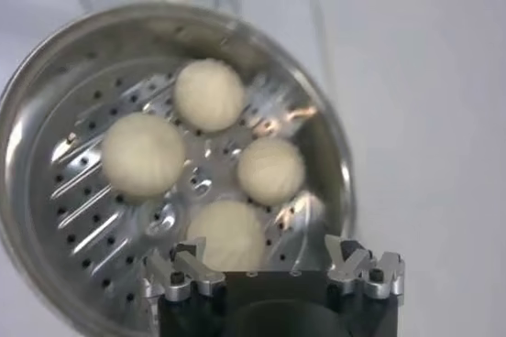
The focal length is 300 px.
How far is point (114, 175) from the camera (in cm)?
25.3
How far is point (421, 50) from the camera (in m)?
0.490
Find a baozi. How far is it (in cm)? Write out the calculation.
Pixel: (142, 154)
Opposite edges: (102, 155), (185, 155)
Size in pixels = 185 - 102 = 83 px
True size ≈ 6.9 cm
Depth = focal length * true size / size in pixels = 300 * 6.9 / 83 = 24.9 cm
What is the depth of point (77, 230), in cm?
24.9
